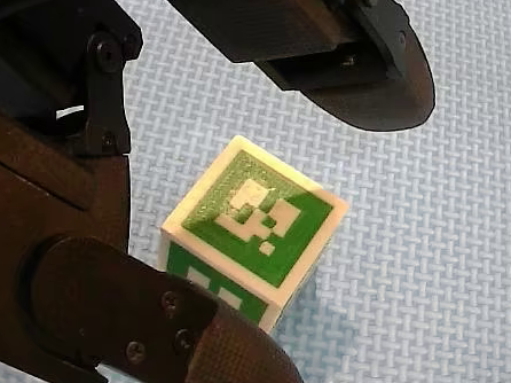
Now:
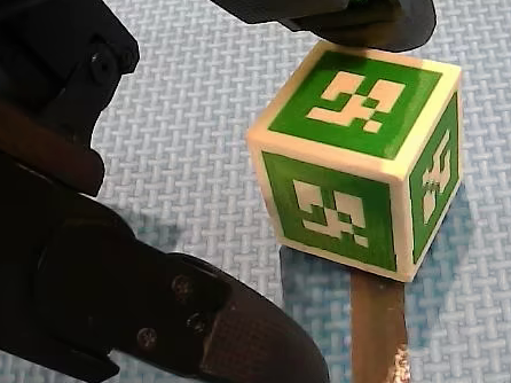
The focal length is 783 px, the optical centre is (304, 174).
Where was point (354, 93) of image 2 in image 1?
[257, 207]
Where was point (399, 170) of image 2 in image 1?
[280, 300]
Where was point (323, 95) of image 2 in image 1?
[232, 201]
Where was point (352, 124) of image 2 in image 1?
[250, 240]
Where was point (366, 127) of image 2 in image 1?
[261, 248]
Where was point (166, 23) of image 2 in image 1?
hidden
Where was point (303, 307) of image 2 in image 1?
hidden
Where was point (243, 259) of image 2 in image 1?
hidden
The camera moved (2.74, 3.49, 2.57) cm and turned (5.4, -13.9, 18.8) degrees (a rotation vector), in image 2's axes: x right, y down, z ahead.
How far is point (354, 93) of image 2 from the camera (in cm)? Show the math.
Same point in image 1: (257, 207)
Lens distortion: small
Without the rotation = (257, 207) rotated by (-5.4, 13.9, -18.8) degrees = (472, 264)
Shift in y = 264 − 93 = 171 px
Pixels from centre = 264 − 174 = 90 px
Depth = (focal length × move down − pixels from centre × move ahead) / shift = (783 × 3.49 − 90 × 2.57) / 171 = (2732.67 − 231.3) / 171 = 2501.37 / 171 = 14.6 cm
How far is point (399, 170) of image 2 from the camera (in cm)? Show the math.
Same point in image 1: (280, 300)
Lens distortion: small
Without the rotation = (280, 300) rotated by (-5.4, 13.9, -18.8) degrees = (528, 350)
Shift in y = 350 − 170 = 180 px
Pixels from centre = 350 − 174 = 176 px
Depth = (focal length × move down − pixels from centre × move ahead) / shift = (783 × 3.49 − 176 × 2.57) / 180 = (2732.67 − 452.32) / 180 = 2280.35 / 180 = 12.7 cm
